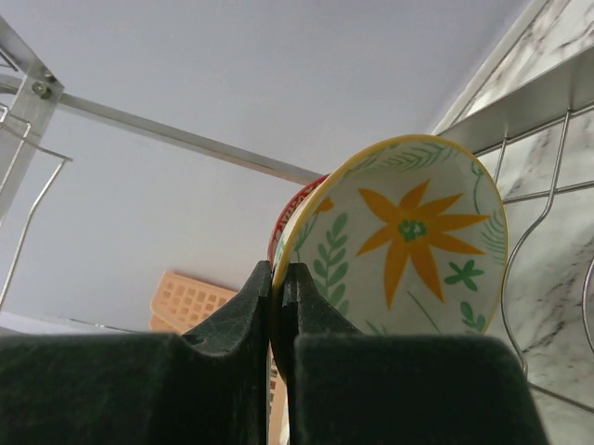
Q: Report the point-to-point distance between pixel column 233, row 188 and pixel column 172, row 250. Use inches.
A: 8.3
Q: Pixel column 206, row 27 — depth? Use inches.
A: 14.2
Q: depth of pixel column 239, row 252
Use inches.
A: 25.3
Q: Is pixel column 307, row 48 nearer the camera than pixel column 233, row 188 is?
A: yes
